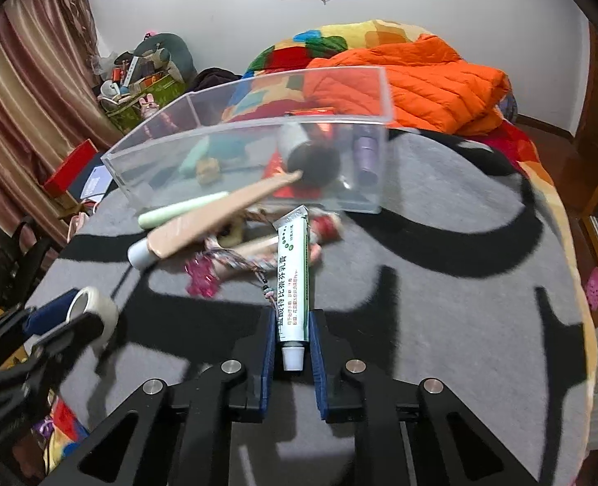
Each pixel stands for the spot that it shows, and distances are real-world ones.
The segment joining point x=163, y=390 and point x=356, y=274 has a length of 0.116 m.
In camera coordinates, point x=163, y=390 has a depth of 0.058 m.
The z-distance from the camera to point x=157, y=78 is 1.292 m.
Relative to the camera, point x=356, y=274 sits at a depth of 0.145 m.
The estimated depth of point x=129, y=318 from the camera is 0.148 m.
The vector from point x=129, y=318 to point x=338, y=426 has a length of 0.155 m.
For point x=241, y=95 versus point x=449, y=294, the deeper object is point x=241, y=95.
